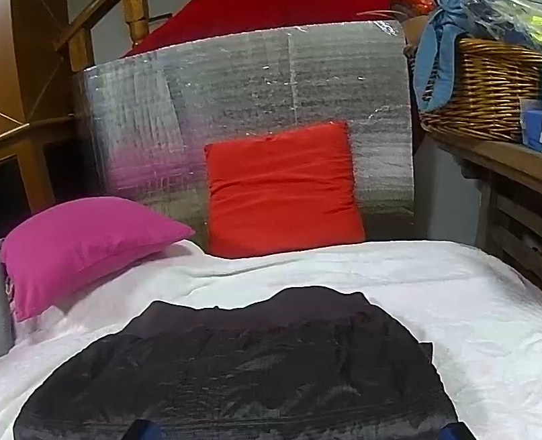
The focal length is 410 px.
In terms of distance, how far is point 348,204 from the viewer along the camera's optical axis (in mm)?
1085

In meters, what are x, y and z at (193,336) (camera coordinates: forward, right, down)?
(0.555, -0.111, 0.160)

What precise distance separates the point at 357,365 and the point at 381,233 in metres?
0.87

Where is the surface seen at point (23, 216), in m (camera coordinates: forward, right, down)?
(1.109, -0.758, -0.050)

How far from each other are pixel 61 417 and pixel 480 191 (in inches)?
50.13

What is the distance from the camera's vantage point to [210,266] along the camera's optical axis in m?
0.92

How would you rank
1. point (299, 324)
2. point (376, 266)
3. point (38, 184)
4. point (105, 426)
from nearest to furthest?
point (105, 426), point (299, 324), point (376, 266), point (38, 184)

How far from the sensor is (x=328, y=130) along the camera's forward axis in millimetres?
1169

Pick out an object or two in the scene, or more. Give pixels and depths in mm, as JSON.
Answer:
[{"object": "dark jacket", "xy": [235, 376], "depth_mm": 431}, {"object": "wicker basket", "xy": [483, 94], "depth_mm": 746}]

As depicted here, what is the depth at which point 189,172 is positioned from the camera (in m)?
1.28

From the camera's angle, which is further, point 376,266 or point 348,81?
point 348,81

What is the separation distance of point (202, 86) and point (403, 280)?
812 mm

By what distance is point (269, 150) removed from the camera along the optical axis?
46.12 inches

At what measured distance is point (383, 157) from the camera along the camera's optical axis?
120.1 cm

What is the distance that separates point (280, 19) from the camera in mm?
1123

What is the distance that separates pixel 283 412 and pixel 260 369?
7.5cm

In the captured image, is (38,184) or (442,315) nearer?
(442,315)

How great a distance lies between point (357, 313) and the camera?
589 millimetres
